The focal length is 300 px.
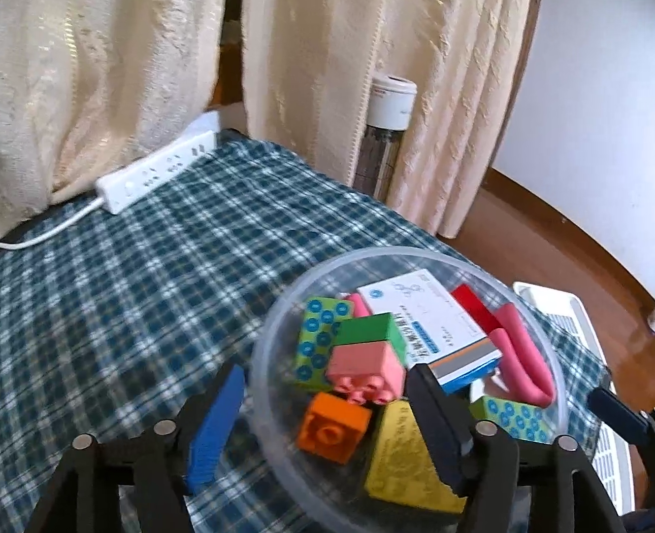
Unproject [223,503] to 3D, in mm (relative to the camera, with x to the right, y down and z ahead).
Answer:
(-60, 134, 126)

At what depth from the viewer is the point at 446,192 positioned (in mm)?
1180

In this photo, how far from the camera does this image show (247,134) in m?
0.483

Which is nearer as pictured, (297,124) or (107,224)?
(107,224)

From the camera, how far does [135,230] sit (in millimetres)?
283

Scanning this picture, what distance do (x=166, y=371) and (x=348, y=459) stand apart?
0.136m

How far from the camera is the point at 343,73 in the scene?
0.415 m

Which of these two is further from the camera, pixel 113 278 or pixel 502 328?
pixel 113 278

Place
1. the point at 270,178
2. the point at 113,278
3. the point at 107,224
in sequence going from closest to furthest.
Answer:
the point at 113,278, the point at 107,224, the point at 270,178

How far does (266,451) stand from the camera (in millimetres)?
130

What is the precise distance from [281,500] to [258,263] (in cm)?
18.9

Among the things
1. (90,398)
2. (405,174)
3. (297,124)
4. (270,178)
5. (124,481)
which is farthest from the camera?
(405,174)

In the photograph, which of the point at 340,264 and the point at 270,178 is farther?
the point at 270,178

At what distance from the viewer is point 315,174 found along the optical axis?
39.3cm

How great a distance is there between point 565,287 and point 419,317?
191.4 cm

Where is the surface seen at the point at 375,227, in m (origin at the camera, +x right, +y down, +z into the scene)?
(0.050, -0.042, 0.319)

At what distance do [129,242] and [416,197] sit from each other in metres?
1.081

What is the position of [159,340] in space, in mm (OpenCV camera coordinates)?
(-125, 54, 196)

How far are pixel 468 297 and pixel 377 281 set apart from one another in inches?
2.92

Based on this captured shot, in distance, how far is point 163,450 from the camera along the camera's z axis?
0.204ft

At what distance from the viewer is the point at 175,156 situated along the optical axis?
35.1cm

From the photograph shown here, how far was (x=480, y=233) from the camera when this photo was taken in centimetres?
169.3

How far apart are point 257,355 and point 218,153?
1.105ft
